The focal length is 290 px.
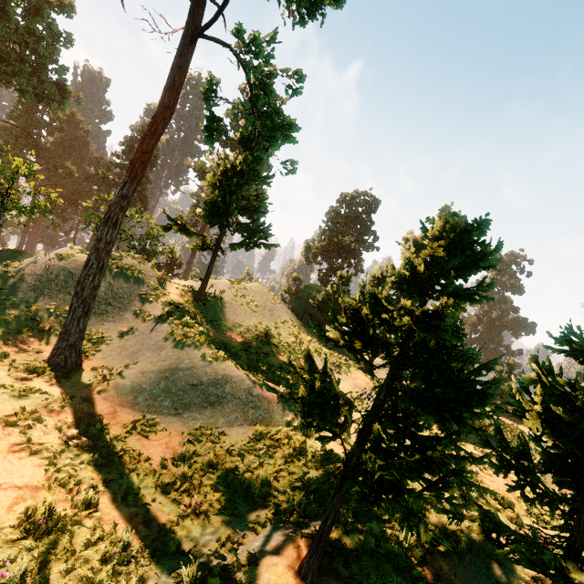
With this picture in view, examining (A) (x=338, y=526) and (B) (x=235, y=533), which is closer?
(A) (x=338, y=526)

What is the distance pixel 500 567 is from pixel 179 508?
6.91 metres

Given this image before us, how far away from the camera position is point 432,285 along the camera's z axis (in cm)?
417

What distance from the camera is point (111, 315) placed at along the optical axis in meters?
14.7

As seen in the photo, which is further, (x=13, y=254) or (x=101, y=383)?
(x=13, y=254)

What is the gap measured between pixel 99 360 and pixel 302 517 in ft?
34.1

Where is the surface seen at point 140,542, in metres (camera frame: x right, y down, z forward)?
(-2.99, 4.93, 5.75)

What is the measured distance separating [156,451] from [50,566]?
403 centimetres

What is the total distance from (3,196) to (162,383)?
40.9 feet

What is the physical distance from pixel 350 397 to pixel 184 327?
888 cm

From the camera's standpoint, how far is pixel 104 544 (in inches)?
215

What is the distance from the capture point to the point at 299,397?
4.54m

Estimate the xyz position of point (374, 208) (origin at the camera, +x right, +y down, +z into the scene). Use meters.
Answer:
(12.74, -12.89, 45.06)

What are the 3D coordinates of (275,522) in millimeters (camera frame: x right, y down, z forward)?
(-357, 4876, 6180)

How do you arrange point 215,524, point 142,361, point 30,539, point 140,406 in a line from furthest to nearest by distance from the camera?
point 142,361 → point 140,406 → point 215,524 → point 30,539

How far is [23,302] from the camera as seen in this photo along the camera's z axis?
1322cm

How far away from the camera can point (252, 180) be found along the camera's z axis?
1741cm

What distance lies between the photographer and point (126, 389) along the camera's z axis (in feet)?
33.4

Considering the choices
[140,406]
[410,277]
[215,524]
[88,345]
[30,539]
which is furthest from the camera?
[88,345]

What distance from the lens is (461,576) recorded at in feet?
19.2

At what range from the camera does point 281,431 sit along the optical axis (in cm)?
994

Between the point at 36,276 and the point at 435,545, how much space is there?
1828 centimetres

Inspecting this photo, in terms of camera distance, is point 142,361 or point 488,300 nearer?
point 488,300
